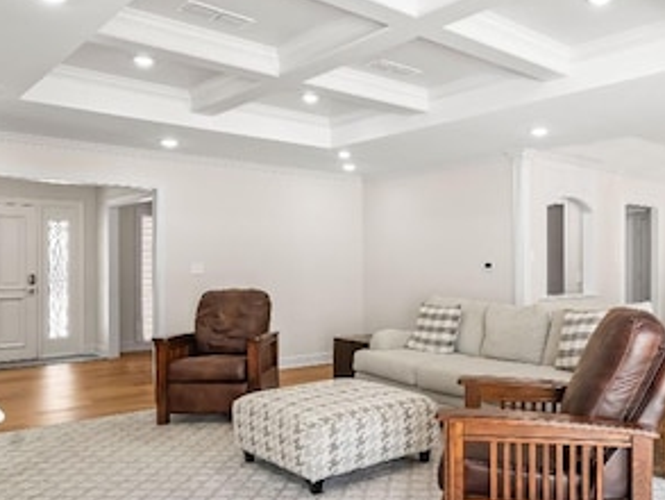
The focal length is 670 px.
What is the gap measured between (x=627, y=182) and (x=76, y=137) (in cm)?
553

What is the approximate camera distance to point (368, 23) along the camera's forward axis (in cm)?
352

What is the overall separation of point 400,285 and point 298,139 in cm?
220

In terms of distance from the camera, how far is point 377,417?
11.3ft

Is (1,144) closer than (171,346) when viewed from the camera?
No

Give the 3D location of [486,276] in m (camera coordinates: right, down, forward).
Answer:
(1.55, 0.26, 6.44)

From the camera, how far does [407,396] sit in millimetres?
3711

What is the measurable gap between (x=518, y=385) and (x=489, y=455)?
584 millimetres

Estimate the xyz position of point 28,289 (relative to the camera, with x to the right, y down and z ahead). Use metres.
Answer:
(-3.34, 0.47, 8.39)

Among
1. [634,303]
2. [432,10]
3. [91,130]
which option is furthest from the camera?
[634,303]

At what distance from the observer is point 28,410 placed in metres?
5.59

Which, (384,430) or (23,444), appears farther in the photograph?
(23,444)

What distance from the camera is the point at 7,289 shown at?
8.26 meters

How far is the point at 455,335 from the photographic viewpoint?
17.4 ft

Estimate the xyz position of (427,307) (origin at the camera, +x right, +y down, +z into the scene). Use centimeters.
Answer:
(84, 50, 565)

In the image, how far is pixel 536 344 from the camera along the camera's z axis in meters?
4.65

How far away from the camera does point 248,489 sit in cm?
342

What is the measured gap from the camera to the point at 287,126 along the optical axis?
19.9ft

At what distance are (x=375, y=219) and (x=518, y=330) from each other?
3.33 m

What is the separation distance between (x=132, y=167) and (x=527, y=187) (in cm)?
367

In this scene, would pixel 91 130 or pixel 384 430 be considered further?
pixel 91 130

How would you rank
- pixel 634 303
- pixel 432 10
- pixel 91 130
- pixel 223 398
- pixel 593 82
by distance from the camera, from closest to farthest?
1. pixel 432 10
2. pixel 593 82
3. pixel 223 398
4. pixel 91 130
5. pixel 634 303

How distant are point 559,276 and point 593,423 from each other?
5338 millimetres
